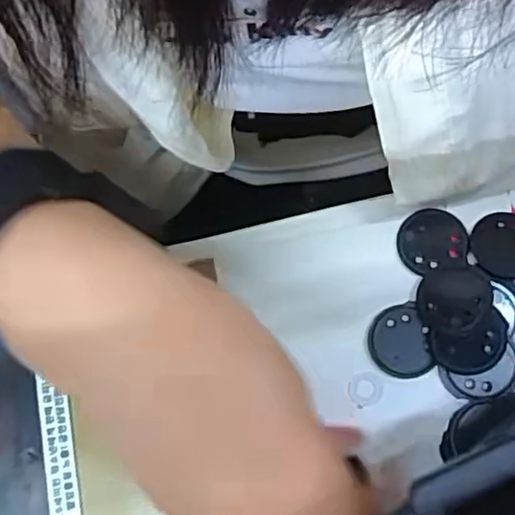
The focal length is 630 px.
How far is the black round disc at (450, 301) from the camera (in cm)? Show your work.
Edges: (415, 300), (493, 300)
Real size ≈ 3.2 cm
Apparent size = 493 - 415 = 78 px
Depth = focal length * real size / apparent size = 630 * 3.2 / 78 = 25.8 cm
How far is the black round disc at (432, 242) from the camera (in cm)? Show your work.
Edges: (396, 242), (469, 242)
Real size ≈ 3.1 cm
Apparent size = 469 - 396 = 73 px
Depth = focal length * real size / apparent size = 630 * 3.1 / 73 = 26.8 cm
